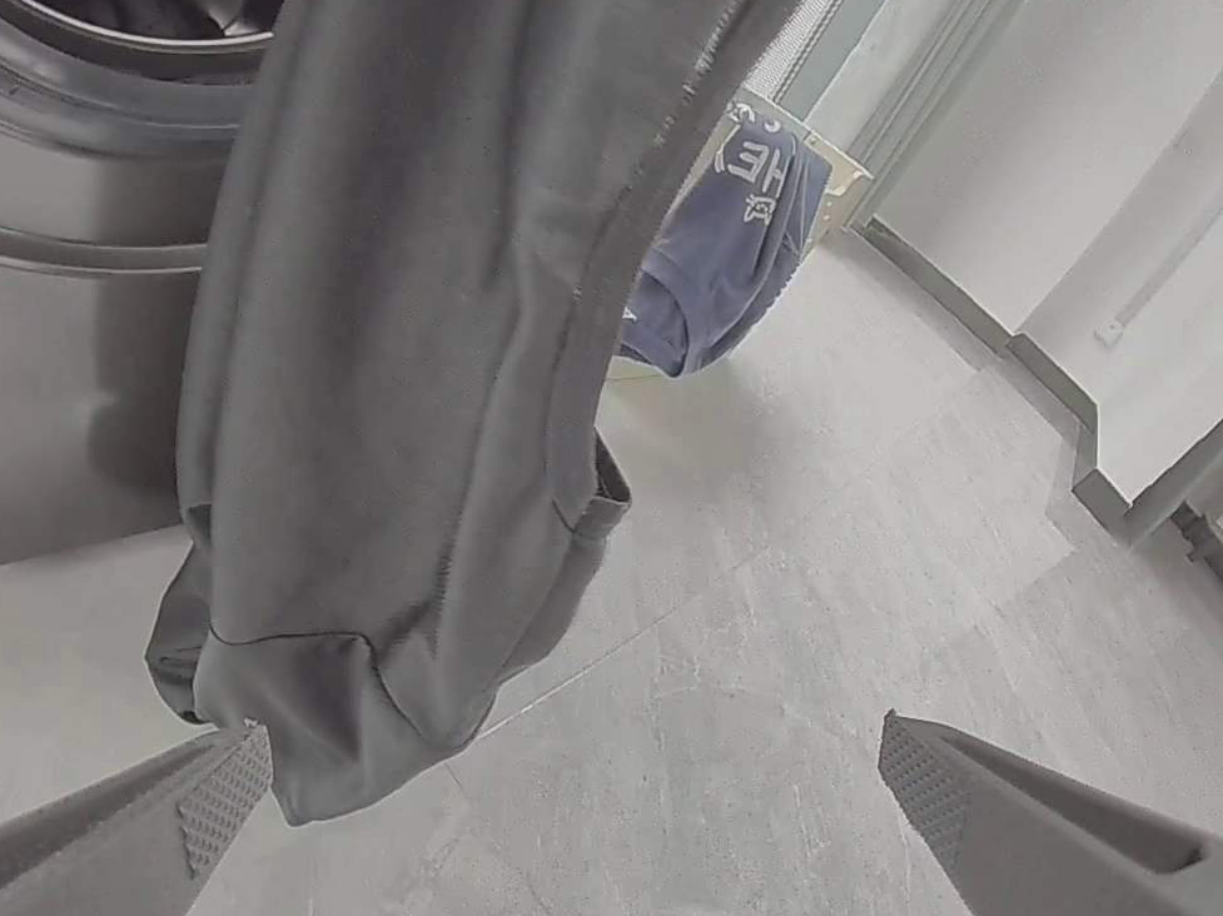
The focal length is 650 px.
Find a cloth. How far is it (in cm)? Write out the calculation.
Position in the image: (725, 257)
Edges: (659, 368), (796, 134)
Apparent span = sqrt((796 - 659)**2 + (368 - 134)**2) = 271 px
True span ~ 27.1 cm
Depth = focal length * true span / apparent span = 650 * 27.1 / 271 = 65.0 cm
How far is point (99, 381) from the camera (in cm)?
28.5
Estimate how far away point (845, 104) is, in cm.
161.9
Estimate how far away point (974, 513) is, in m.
1.08
